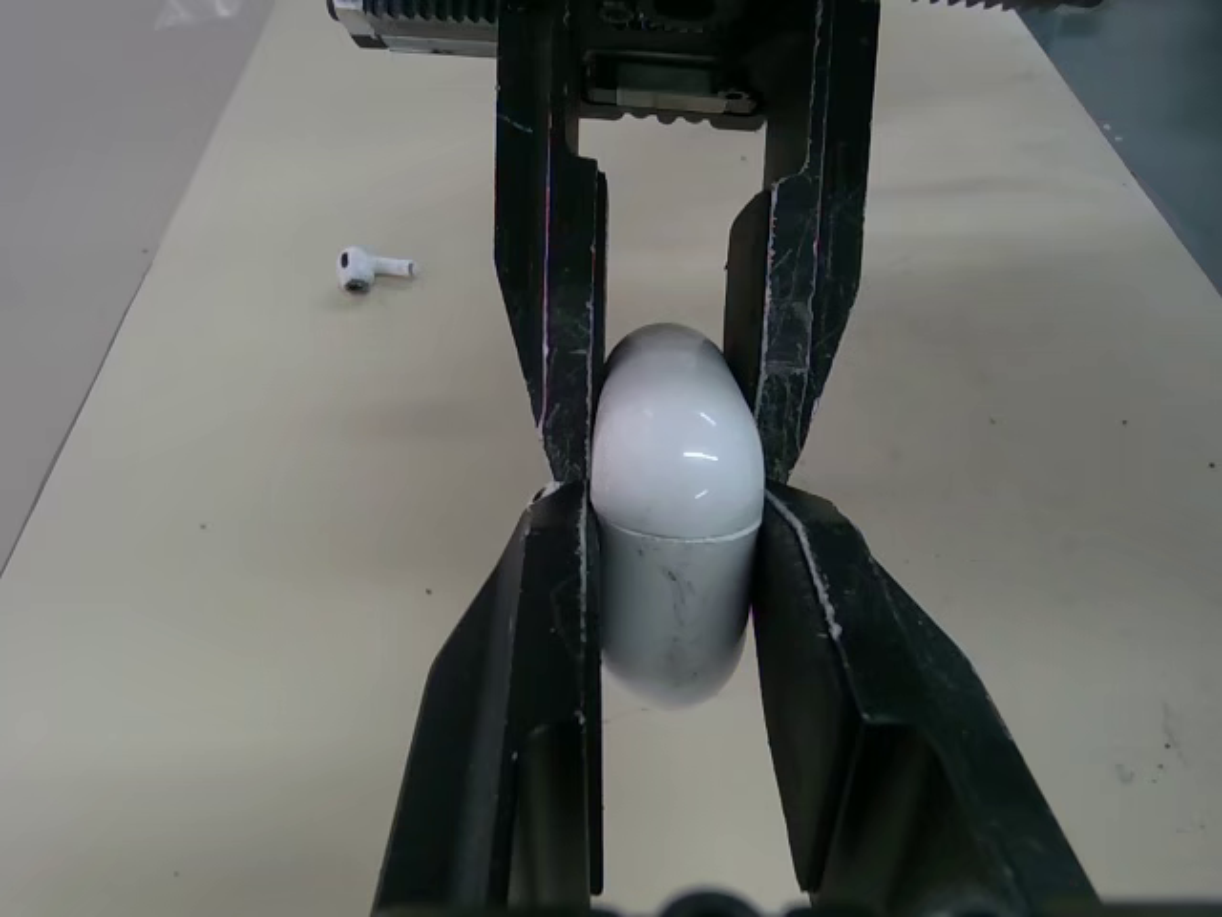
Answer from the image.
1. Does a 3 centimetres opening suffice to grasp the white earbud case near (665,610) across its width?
yes
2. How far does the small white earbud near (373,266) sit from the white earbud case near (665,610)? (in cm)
23.8 centimetres
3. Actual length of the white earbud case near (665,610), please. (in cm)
4.7 centimetres
